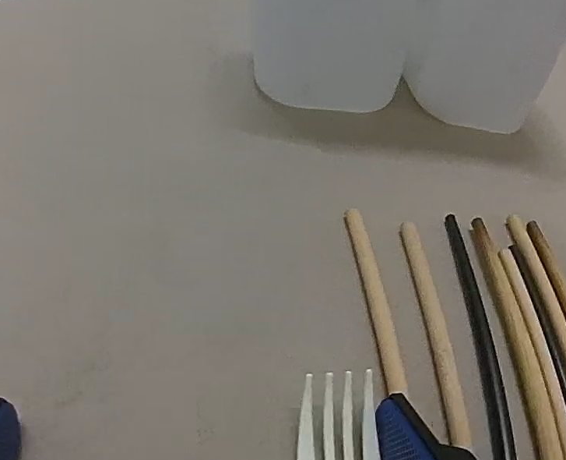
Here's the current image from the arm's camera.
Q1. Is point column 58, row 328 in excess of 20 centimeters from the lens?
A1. no

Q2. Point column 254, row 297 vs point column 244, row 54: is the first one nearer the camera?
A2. yes

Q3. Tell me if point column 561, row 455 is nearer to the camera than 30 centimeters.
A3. yes

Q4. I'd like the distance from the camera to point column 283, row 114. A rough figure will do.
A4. Estimated at 20 centimeters.

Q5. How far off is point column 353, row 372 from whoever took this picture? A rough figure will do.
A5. It's roughly 13 centimeters from the lens.

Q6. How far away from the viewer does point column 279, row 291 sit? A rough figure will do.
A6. That's 14 centimeters.

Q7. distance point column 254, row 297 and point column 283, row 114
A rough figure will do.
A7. Around 9 centimeters, point to point.

